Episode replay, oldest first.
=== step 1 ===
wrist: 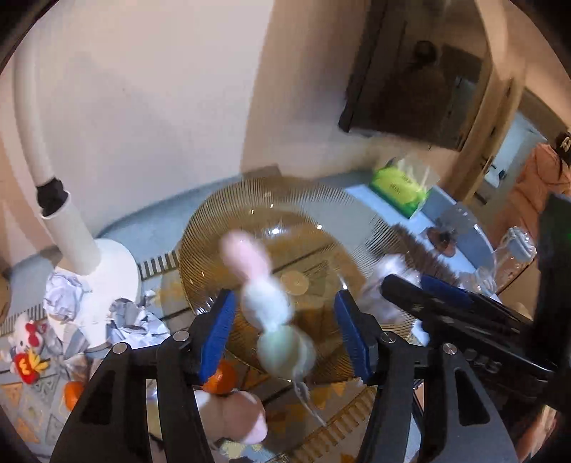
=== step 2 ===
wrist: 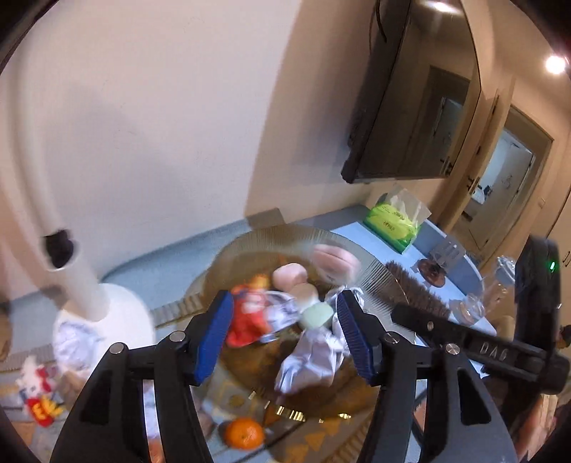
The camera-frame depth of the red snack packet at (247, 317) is eighteen centimetres.
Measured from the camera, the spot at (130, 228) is twenty-two centimetres away.
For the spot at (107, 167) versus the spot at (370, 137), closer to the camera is the spot at (107, 167).
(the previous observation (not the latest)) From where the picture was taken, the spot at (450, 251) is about forty centimetres away.
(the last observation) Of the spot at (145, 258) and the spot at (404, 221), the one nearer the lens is the spot at (145, 258).
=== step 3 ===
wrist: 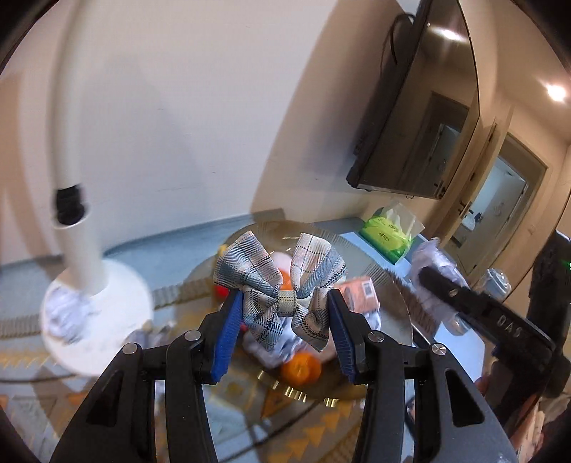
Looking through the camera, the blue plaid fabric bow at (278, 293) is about twelve centimetres away.
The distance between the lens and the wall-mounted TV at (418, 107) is twenty-six centimetres.
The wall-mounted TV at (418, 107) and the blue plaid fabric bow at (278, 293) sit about thirty-seven centimetres from each other.
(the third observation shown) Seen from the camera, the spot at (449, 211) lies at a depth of one hundred thirty-nine centimetres.
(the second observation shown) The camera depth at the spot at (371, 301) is twenty-eight centimetres.
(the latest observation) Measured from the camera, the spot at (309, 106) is twenty-seven centimetres away.
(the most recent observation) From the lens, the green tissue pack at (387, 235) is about fifty centimetres away.
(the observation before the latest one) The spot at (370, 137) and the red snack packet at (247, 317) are twenty-four centimetres apart.
